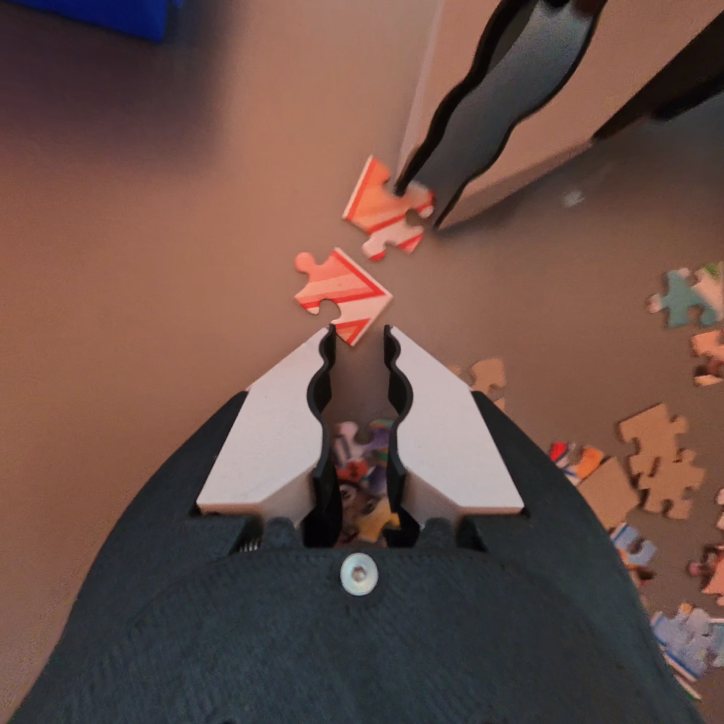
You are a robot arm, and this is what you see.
Is the surface at (486, 256) located more distant from the camera compared to the surface at (575, 518)?
Options: Yes | No
Answer:
Yes
I need to know which is nearer the camera, the surface at (0, 205) or the surface at (582, 468).
Options: the surface at (582, 468) | the surface at (0, 205)
Answer:
the surface at (0, 205)
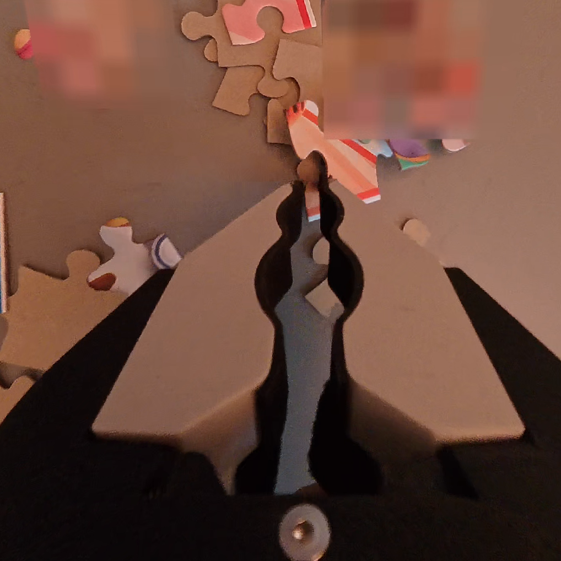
Is the surface at (123, 377) located more distant from the camera compared to the surface at (37, 212)?
Options: Yes | No
Answer:
No
I need to know which is nearer the camera, the surface at (476, 504) or the surface at (436, 193).
Options: the surface at (436, 193) | the surface at (476, 504)
Answer:
the surface at (476, 504)
